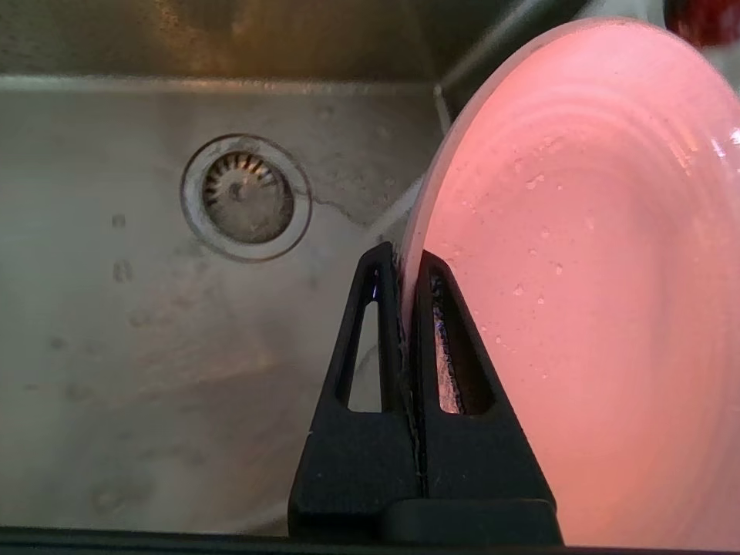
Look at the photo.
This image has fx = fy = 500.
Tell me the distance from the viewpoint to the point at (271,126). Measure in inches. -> 17.2 inches
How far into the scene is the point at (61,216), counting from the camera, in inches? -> 13.8 inches
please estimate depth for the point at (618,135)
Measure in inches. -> 7.3 inches
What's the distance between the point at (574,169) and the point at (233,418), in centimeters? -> 31.1 centimeters
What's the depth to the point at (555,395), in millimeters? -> 177 millimeters
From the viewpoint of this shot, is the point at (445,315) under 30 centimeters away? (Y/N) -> Y
